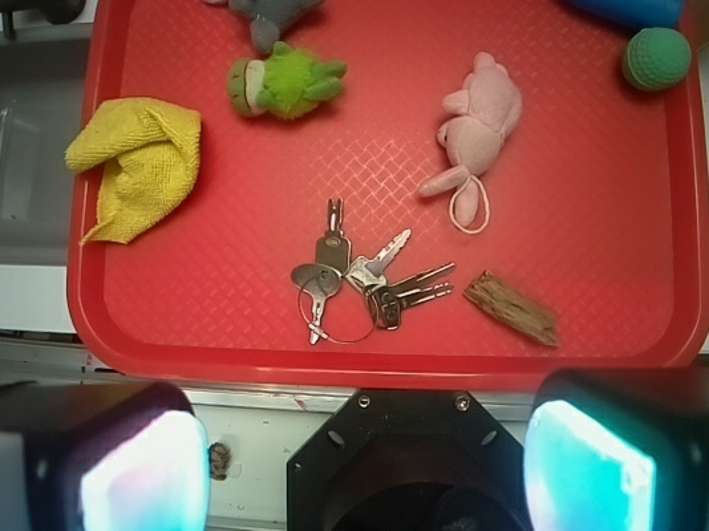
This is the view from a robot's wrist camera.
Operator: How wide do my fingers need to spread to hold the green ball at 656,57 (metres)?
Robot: Around 0.041 metres across.
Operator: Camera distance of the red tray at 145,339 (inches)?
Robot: Somewhere near 11.6 inches.
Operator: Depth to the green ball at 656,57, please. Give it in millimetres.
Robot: Somewhere near 263 millimetres.
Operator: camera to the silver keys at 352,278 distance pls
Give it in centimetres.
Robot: I'd say 28.9 centimetres.
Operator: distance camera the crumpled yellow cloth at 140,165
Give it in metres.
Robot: It's roughly 0.277 metres from the lens.
